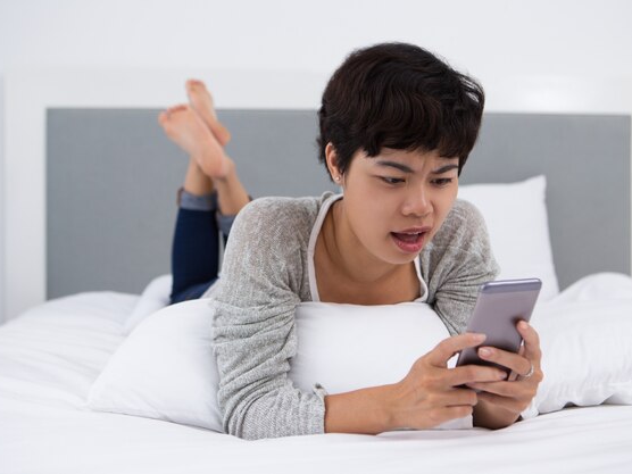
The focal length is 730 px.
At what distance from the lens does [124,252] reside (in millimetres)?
2502

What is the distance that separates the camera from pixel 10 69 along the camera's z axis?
2.48 meters

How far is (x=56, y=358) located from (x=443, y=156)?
2.85ft

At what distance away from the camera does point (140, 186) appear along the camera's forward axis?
98.2 inches

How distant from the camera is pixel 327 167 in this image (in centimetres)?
119

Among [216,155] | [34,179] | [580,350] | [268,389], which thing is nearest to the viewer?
[268,389]

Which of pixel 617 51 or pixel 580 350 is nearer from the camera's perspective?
pixel 580 350

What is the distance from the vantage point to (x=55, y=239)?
2495 mm

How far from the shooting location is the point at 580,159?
256cm

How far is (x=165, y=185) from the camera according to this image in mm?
2493

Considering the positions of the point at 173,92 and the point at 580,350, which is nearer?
the point at 580,350

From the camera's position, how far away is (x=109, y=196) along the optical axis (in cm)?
249

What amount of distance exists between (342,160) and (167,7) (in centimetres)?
165

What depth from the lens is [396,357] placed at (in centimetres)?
110

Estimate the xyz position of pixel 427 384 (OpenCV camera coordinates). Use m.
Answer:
(0.14, 0.18, 0.91)

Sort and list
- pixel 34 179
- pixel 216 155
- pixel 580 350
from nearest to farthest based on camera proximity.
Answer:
pixel 580 350, pixel 216 155, pixel 34 179

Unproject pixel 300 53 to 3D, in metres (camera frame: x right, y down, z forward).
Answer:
(-0.05, -0.64, 2.57)

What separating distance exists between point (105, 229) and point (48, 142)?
34cm

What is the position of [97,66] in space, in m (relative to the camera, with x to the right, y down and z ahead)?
(-0.75, -0.58, 2.51)

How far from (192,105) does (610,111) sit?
1476 mm

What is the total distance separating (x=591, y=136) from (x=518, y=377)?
183cm

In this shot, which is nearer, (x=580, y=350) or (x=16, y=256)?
(x=580, y=350)

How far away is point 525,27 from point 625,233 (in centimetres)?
81
